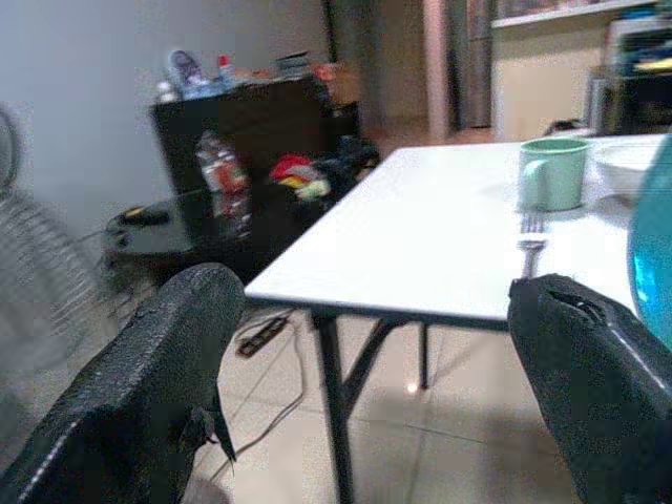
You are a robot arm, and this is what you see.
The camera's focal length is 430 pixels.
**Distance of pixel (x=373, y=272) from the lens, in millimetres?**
About 470 millimetres

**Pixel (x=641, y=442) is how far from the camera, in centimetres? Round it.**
About 6 centimetres

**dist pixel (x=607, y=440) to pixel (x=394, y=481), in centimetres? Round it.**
About 96 centimetres

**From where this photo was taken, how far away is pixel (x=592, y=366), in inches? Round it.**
About 3 inches

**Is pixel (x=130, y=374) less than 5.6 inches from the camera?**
Yes

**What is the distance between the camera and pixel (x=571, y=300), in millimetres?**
About 80 millimetres

